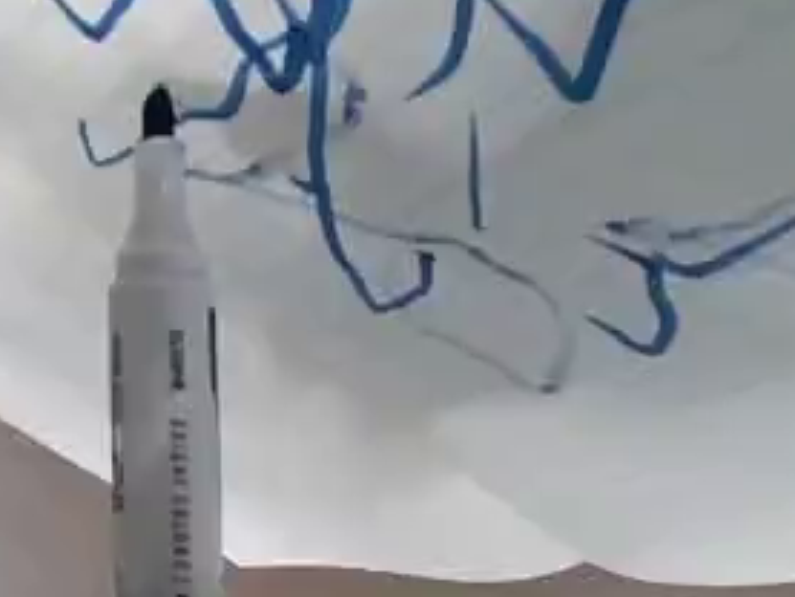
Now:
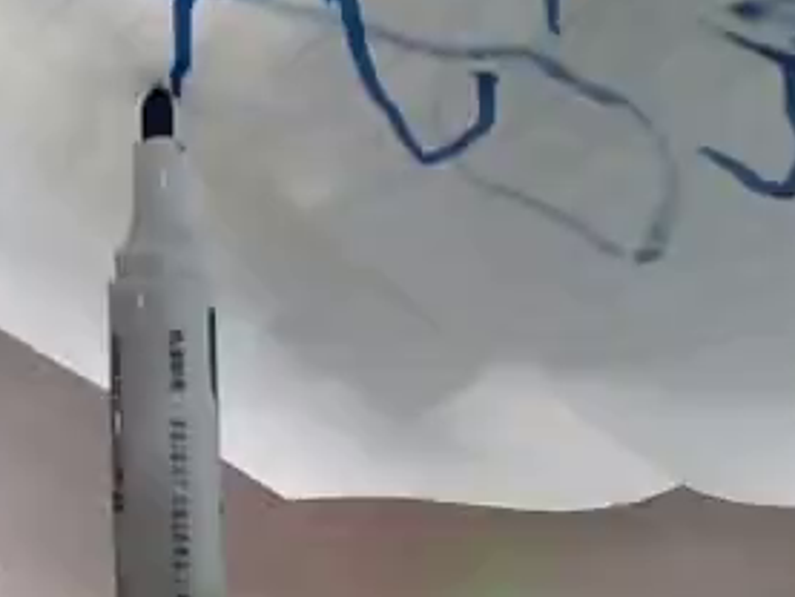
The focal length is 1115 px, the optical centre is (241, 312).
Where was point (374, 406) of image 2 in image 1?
[326, 493]
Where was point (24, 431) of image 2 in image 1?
out of view
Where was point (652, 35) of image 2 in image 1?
[551, 236]
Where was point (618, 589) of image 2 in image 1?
out of view
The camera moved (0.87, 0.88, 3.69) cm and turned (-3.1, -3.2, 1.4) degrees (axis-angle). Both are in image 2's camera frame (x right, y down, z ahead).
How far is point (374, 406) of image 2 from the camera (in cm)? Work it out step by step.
Same point in image 1: (326, 493)
Lens distortion: small
Without the rotation = (326, 493) rotated by (3.1, 3.2, -1.4) degrees = (392, 430)
Shift in y = 430 - 406 = 24 px
Pixels from centre = 430 - 312 = 118 px
Depth = (focal length × move down - pixels from centre × move ahead) / shift = (1115 × 0.88 - 118 × 3.69) / 24 = (981.2 - 435.42) / 24 = 545.78 / 24 = 22.7 cm
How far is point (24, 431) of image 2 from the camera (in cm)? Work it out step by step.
Same point in image 1: out of view, so can't triangulate
Estimated depth ≈ 40.0 cm
